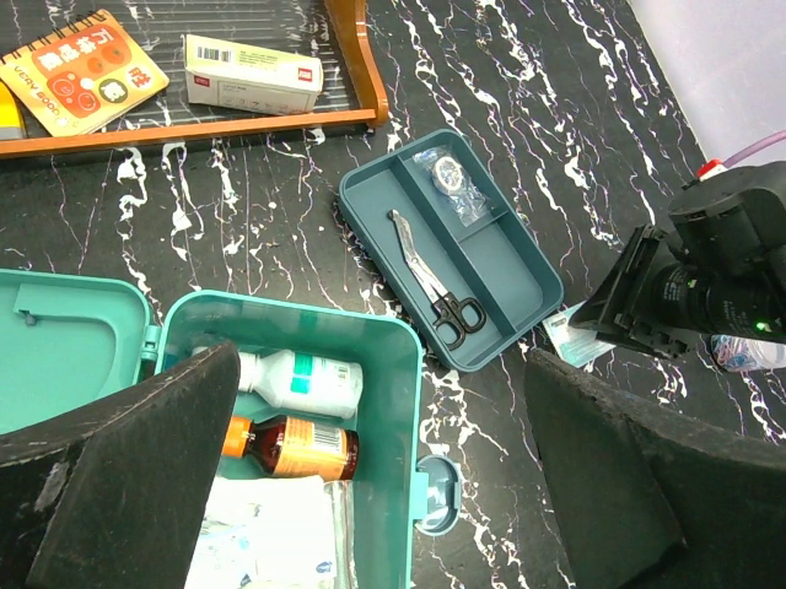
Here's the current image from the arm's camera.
lens-to-white box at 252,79 distance ... 40 cm
measured fingertip distance to the orange booklet ... 41 cm
gripper advance to level with the white bottle at 299,381 ... 10 cm
the orange label at 315,448 L/R of the fingertips ... left
the white box offset from gripper (L/R) ... 11 cm left
the orange label at 315,448 depth ... 35 cm
